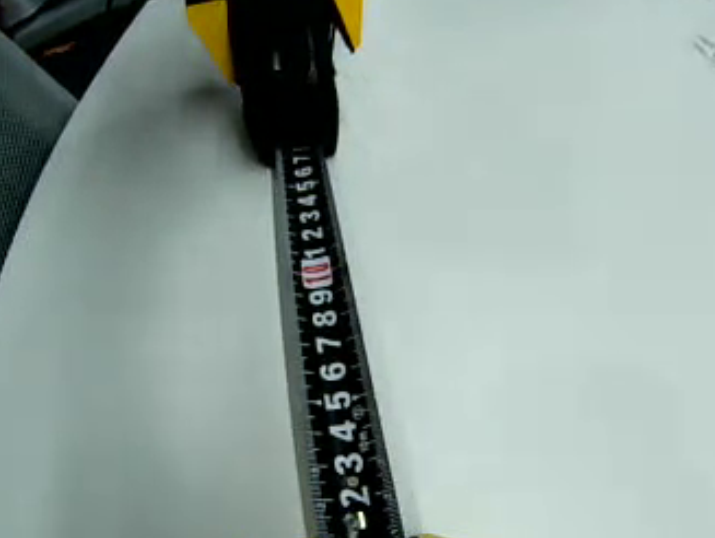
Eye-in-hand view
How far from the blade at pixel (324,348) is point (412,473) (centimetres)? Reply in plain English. A straight line from point (412,473) to the blade at pixel (324,348) would be 4.9 centimeters long.
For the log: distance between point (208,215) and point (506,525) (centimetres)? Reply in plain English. The Euclidean distance from point (208,215) to point (506,525) measures 17.1 centimeters.
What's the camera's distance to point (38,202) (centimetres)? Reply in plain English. Point (38,202) appears at a camera distance of 22.8 centimeters.
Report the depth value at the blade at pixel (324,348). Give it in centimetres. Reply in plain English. Looking through the camera, the blade at pixel (324,348) is about 15.0 centimeters away.
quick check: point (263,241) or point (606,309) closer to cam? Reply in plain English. From the camera's viewpoint, the closer of point (263,241) and point (606,309) is point (606,309).
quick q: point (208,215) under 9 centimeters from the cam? No.
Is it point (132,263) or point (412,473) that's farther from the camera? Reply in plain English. Comparing how far point (132,263) and point (412,473) are from the camera, the farther is point (132,263).
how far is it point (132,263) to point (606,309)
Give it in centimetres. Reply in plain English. The real-world distance between point (132,263) and point (606,309) is approximately 19.6 centimeters.
